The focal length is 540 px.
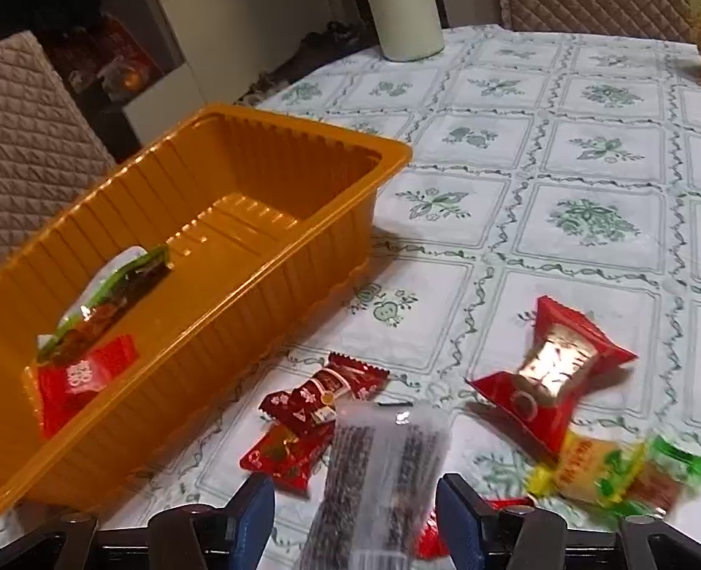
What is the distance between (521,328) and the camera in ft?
0.825

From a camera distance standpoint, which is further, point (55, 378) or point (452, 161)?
point (452, 161)

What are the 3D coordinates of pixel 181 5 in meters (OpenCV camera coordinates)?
(-0.703, -1.201, 2.024)

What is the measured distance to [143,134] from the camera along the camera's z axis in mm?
2017

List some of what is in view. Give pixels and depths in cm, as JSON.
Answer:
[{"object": "larger red candy packet", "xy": [556, 386], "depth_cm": 19.5}, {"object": "yellow-green wrapped candy", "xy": [622, 478], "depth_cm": 16.6}]

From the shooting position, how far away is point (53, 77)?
82.2 cm

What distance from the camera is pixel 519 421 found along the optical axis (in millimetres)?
200

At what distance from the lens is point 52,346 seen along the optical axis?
306mm

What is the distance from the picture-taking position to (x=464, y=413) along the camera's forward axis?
227 mm

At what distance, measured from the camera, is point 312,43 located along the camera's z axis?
2749mm

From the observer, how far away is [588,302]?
0.822 feet

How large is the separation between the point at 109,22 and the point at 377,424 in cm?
228.4

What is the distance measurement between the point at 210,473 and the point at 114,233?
211 millimetres

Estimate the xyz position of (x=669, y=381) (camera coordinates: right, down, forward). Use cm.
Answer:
(13.9, 3.8, 20.6)

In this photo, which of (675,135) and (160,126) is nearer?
(675,135)

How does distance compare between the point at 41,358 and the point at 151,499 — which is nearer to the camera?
the point at 151,499

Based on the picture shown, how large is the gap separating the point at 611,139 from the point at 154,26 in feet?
6.974

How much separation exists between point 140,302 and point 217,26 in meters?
2.267
